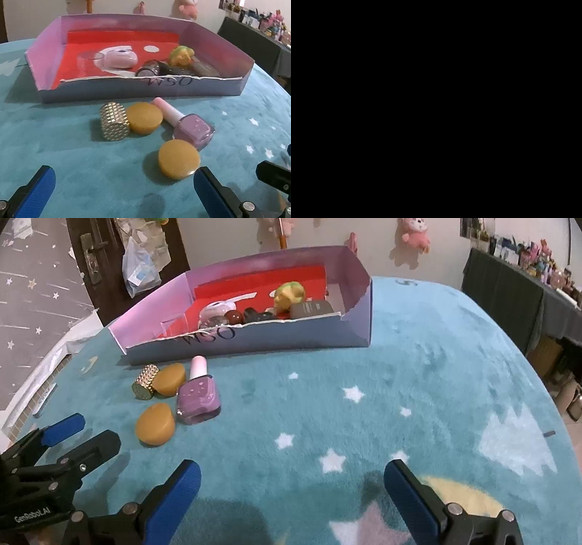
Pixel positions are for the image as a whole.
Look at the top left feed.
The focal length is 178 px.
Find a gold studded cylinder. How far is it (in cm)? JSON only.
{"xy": [114, 122], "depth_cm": 16.0}
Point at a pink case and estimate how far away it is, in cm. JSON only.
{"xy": [120, 61], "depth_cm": 26.3}
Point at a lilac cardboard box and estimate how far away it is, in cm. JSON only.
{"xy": [139, 87], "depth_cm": 20.2}
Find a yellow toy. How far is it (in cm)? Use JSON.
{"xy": [181, 56], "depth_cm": 27.2}
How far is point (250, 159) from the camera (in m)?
0.160
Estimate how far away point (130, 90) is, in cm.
20.5
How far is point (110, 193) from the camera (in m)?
0.131
